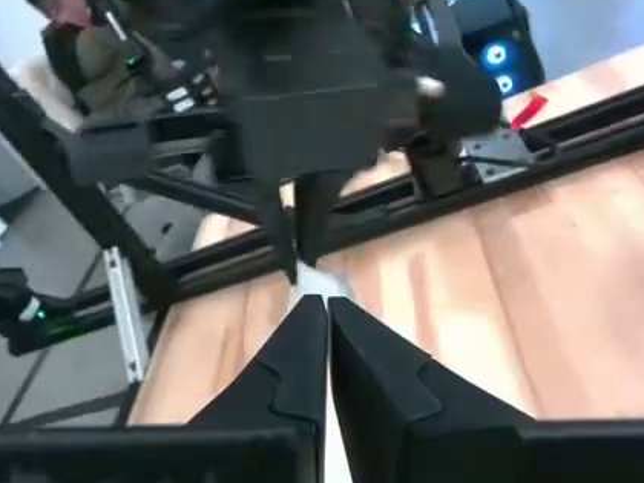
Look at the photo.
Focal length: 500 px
The spot at pixel (152, 397) — depth in centimeters? Just the number.

50.2

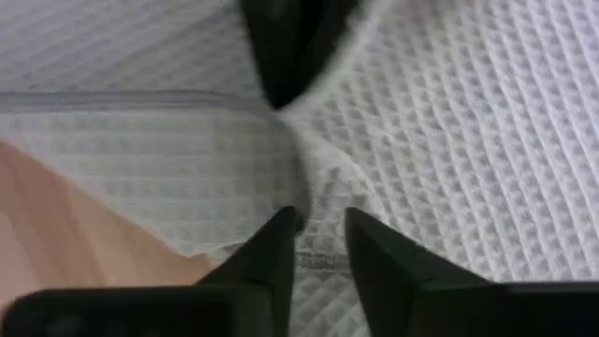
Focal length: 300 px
The spot at pixel (56, 57) — depth in centimeters? Just the number.

13.3

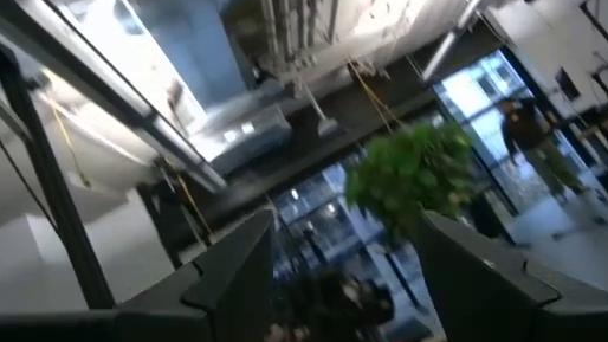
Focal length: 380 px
The spot at pixel (415, 4) — depth in centimeters? Just the number.

409.4

